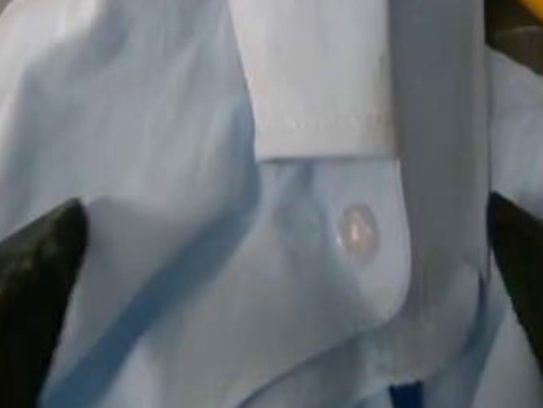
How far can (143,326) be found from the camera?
0.131 metres

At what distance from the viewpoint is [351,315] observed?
0.122 meters

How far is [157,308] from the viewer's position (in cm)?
13.0

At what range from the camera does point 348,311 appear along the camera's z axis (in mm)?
122

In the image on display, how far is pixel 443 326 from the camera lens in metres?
0.124

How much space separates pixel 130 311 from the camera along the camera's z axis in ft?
0.428
